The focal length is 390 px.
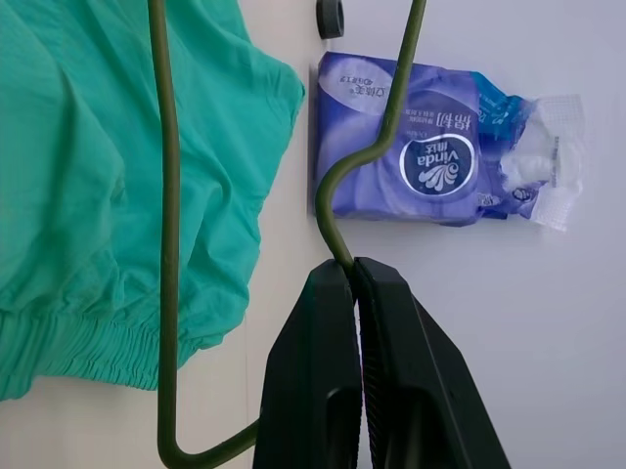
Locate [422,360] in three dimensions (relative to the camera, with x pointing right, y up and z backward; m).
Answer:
(0.019, -0.021, -0.063)

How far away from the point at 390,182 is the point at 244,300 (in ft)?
1.136

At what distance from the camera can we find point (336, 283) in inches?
3.10

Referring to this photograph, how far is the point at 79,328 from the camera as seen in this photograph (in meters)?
0.156

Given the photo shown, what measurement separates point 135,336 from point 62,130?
0.335 ft

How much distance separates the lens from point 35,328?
0.138m

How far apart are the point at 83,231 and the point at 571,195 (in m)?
0.675

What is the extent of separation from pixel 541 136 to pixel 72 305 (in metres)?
0.655

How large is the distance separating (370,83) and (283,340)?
50.6cm

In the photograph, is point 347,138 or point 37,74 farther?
point 347,138

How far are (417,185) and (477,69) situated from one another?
263 millimetres

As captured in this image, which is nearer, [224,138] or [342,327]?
[342,327]

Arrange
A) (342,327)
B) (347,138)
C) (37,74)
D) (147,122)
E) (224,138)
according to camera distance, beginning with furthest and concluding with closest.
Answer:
1. (347,138)
2. (224,138)
3. (147,122)
4. (37,74)
5. (342,327)

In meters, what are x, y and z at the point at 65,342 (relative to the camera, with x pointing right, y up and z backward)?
(-0.096, -0.043, -0.150)

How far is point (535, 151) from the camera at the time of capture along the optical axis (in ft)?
1.944

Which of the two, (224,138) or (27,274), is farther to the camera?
(224,138)

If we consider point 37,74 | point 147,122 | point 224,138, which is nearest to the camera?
point 37,74

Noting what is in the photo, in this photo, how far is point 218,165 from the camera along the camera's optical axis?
23.5cm

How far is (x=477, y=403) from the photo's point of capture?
61 millimetres

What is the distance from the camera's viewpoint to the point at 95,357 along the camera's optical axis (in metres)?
0.166

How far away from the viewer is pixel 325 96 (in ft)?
1.662

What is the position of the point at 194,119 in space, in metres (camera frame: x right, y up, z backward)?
(-0.071, 0.072, -0.240)

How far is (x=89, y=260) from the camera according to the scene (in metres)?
0.144
